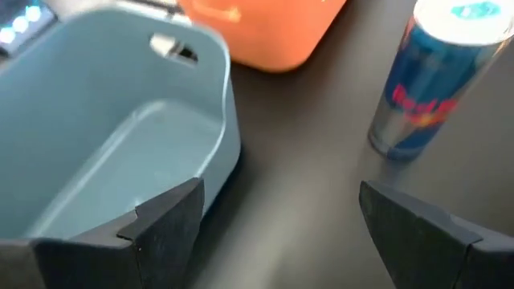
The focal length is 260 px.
Distance the end effector must still advance to come level with the blue soda can @ (459, 30)? 5.5 cm.
Report the blue soda can @ (459, 30)'s offset above or below the gripper's aim line in the tool frame. 6.7 cm up.
Which way should I jog the tool to line it up with the blue soda can @ (459, 30), left or right? Right.
